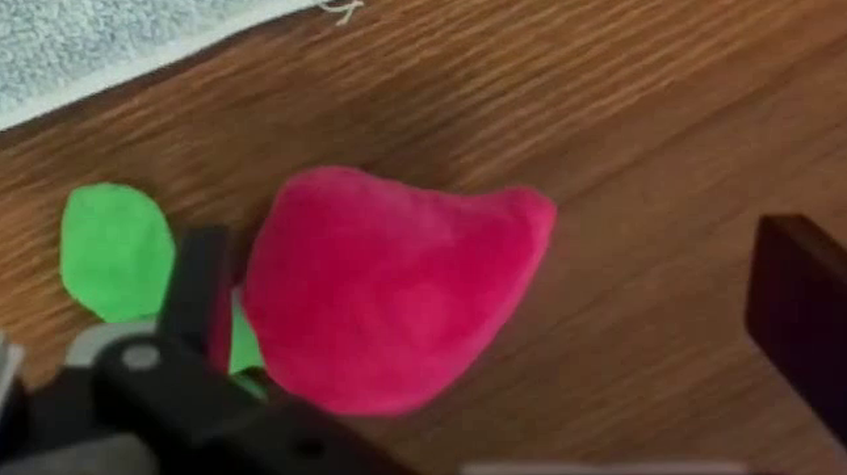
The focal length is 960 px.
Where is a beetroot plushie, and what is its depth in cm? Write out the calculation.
Location: (389, 270)
Opposite edges: (380, 414), (406, 187)
Size in pixels = √((406 - 380)² + (414 - 187)²) = 228 px
True size ≈ 4.7 cm
Depth = focal length × true size / size in pixels = 960 × 4.7 / 228 = 19.8 cm
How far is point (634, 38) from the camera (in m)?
0.248
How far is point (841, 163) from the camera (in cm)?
26.4
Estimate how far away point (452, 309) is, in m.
0.186
